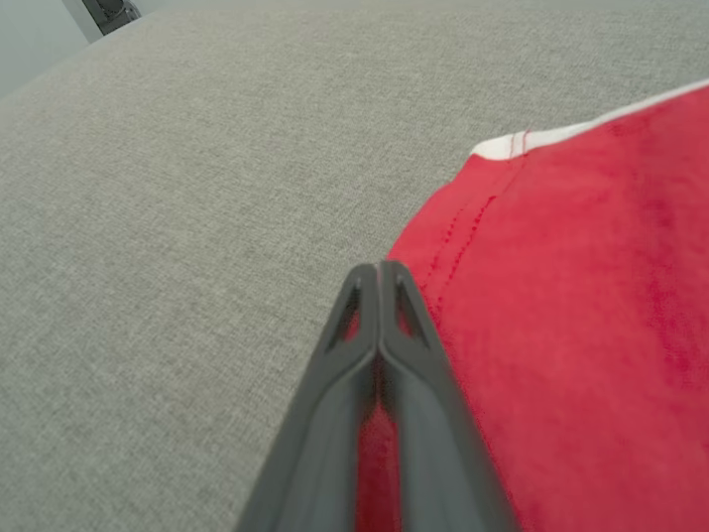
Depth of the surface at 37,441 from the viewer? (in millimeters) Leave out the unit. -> 161
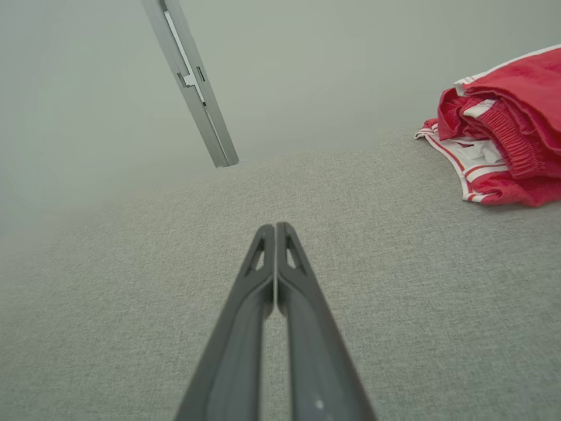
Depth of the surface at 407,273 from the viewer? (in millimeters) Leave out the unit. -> 218
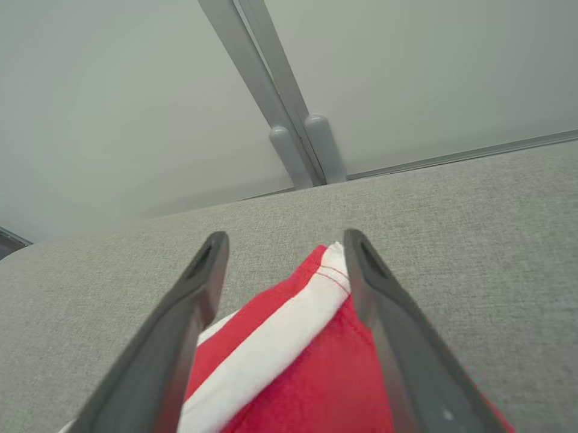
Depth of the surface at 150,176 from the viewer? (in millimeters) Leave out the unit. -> 645
